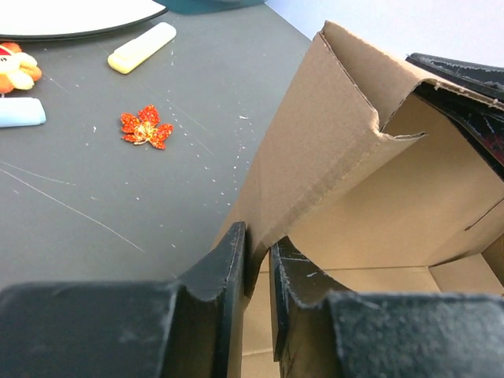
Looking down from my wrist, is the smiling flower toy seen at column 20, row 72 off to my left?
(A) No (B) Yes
B
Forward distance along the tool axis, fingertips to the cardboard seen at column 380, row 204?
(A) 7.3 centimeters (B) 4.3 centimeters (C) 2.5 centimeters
B
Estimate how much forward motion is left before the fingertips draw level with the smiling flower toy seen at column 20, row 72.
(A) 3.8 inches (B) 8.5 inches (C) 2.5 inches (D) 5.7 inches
D
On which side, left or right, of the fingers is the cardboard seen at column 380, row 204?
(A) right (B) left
A
